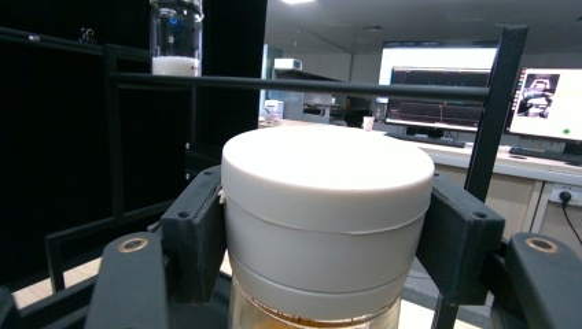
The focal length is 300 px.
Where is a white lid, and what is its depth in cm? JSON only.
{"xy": [325, 206], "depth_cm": 6.4}
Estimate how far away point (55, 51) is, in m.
0.963
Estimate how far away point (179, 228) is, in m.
0.071
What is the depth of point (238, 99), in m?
1.650
